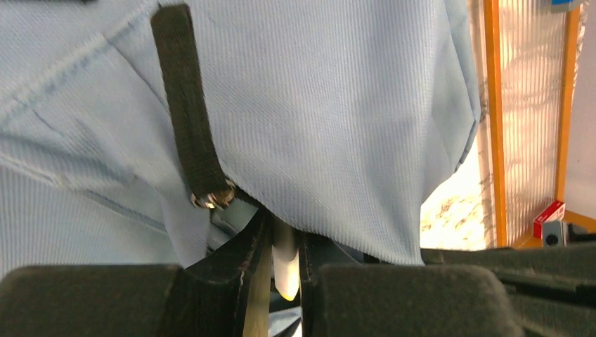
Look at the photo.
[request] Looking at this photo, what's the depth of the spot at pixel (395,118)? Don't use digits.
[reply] Ten centimetres
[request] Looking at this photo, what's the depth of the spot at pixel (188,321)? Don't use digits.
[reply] Four centimetres
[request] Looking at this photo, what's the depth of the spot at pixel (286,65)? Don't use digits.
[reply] Ten centimetres
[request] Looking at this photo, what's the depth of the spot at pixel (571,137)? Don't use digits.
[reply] Fifty-two centimetres
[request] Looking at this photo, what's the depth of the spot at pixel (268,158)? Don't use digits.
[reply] Nine centimetres
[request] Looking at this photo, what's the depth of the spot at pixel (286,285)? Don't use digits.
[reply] Fourteen centimetres
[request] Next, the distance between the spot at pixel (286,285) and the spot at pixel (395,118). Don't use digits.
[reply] Nine centimetres
